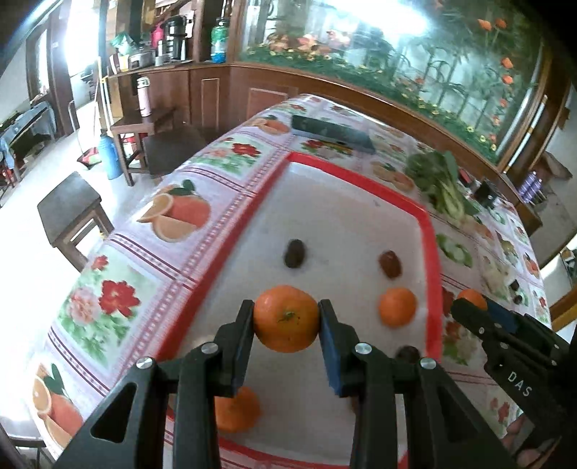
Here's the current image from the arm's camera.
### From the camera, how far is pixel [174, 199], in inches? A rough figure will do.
around 8 in

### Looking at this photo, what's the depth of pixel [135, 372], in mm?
around 55 mm

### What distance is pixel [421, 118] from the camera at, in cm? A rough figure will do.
around 88 cm

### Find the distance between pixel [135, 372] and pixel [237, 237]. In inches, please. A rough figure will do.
around 6 in

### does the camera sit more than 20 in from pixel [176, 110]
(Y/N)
Y

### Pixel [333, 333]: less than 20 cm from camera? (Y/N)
Y

